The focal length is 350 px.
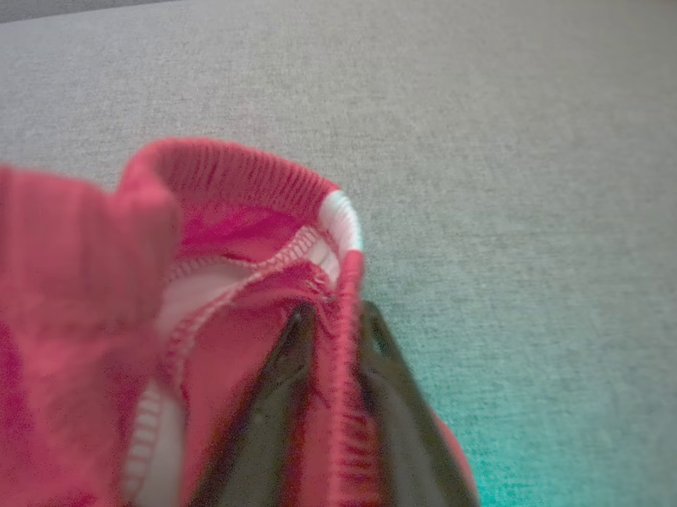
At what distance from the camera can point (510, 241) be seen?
0.155 meters

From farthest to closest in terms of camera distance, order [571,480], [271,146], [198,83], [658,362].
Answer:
[198,83]
[271,146]
[658,362]
[571,480]

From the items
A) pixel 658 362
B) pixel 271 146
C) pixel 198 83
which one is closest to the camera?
pixel 658 362

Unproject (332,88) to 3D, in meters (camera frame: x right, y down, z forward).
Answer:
(-0.003, -0.095, 0.204)

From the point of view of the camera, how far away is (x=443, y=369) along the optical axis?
0.126 meters

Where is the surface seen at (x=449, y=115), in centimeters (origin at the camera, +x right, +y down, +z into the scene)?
(6.1, -7.6, 19.7)

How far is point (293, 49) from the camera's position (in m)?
0.218

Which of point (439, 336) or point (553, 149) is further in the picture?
point (553, 149)

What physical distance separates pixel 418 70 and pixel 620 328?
0.173m

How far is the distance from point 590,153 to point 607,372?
118 millimetres

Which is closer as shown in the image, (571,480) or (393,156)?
(571,480)

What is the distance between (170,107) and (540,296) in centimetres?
20.5

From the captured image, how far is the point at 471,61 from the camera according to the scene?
0.223 meters

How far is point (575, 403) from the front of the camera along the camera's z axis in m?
0.125

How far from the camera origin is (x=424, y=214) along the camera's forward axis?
16.0cm

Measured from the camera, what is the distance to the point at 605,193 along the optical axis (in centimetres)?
17.5

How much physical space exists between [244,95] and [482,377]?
0.185m

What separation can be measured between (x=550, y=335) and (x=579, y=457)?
0.135 feet

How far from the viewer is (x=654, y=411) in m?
0.126

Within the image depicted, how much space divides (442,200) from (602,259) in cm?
7.3

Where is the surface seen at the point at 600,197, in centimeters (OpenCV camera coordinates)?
(12.8, -2.7, 17.3)

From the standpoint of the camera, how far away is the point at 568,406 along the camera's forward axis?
4.89 inches

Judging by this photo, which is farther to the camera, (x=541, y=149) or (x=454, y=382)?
(x=541, y=149)
